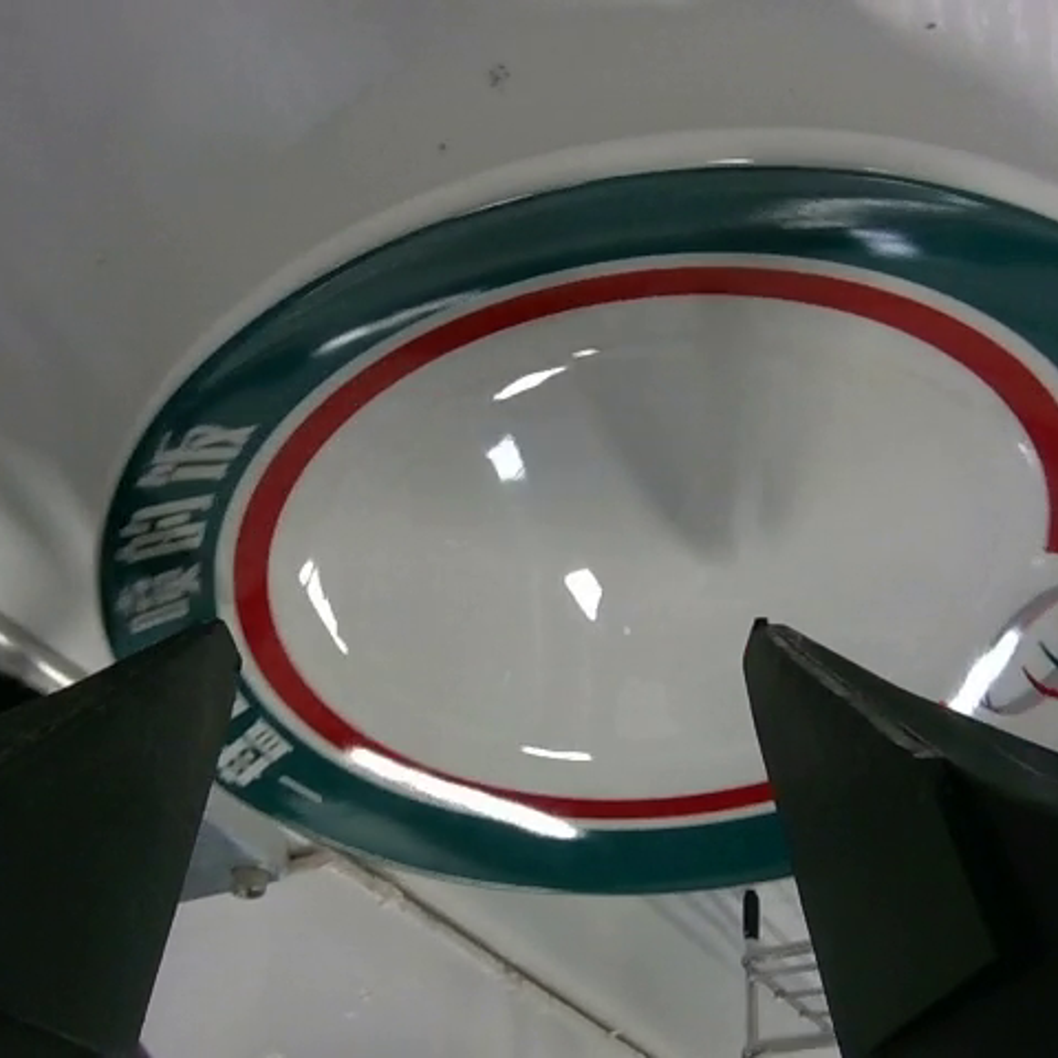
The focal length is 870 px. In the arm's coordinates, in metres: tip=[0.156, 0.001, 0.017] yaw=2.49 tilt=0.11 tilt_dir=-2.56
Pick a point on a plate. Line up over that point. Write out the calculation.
Plate: at (494, 486)
Where the gripper would land: (483, 558)
Error right in the picture ≈ 0.002 m
Error up in the picture ≈ 0.018 m
Picture right, in the arm's axes = (cos(yaw), sin(yaw)) = (cos(2.49), sin(2.49)) = (-0.795, 0.606)
Picture up, in the arm's axes = (-sin(yaw), cos(yaw)) = (-0.606, -0.795)
Move = error right × picture right + error up × picture up = 0.002 × (-0.795, 0.606) + 0.018 × (-0.606, -0.795) = (-0.012, -0.013) m
New position = tip + move = (0.156, 0.001) + (-0.012, -0.013) = (0.144, -0.012) m
Distance to move = √((-0.012)² + (-0.013)²) = 0.018 m
Lined up before the move (within 0.02 m)? 0.018 < 0.02, so yes
